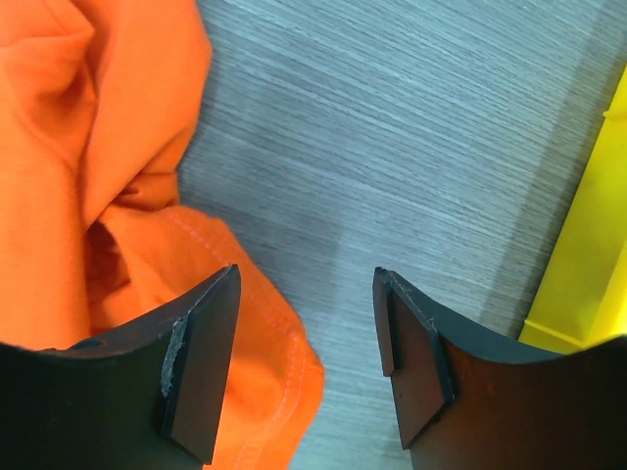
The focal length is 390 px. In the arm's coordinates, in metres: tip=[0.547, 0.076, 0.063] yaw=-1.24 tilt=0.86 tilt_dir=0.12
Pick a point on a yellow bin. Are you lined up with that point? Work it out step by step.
Yellow bin: at (589, 256)
Spot straight below the gripper: (288, 267)
Error right in the picture ≈ 0.152 m
Error up in the picture ≈ 0.007 m
Picture right, in the arm's axes = (cos(yaw), sin(yaw)) = (cos(-1.24), sin(-1.24)) = (0.325, -0.946)
Picture up, in the arm's axes = (-sin(yaw), cos(yaw)) = (0.946, 0.325)
Move = error right * picture right + error up * picture up = 0.152 * (0.325, -0.946) + 0.007 * (0.946, 0.325) = (0.056, -0.142) m
Goal = tip + move = (0.547, 0.076) + (0.056, -0.142) = (0.603, -0.066) m
Distance to move = sqrt(0.056^2 + (-0.142)^2) = 0.153 m
Lined up (within 0.02 m)? 0.153 >= 0.02, so no
